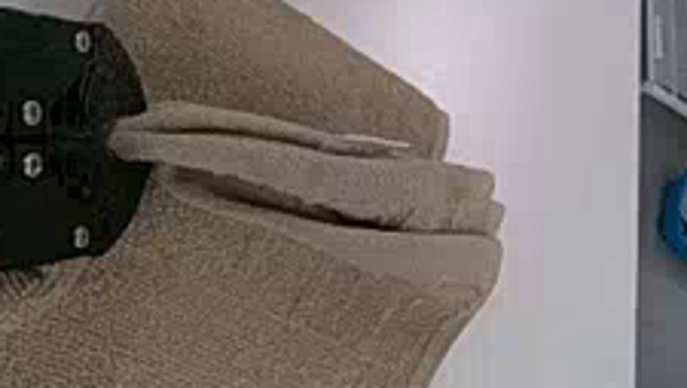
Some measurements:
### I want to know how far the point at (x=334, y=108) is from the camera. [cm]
Maybe 30.0 centimeters.

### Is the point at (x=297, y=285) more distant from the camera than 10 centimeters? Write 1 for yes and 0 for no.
1

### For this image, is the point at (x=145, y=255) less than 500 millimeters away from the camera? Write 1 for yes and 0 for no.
1

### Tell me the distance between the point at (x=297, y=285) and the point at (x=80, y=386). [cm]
Close to 8.6 centimeters.

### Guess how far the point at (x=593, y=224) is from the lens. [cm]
42.6 centimeters.

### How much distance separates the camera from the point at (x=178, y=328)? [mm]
248 millimeters, roughly.

